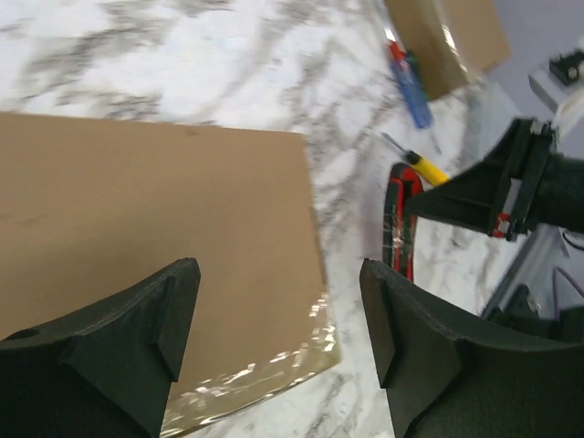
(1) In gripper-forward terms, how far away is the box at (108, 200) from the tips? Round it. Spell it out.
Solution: five centimetres
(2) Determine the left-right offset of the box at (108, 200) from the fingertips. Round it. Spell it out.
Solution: ten centimetres left
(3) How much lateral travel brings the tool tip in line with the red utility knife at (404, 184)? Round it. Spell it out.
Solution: eleven centimetres right
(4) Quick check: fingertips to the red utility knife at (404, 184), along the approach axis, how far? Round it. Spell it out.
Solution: seventeen centimetres
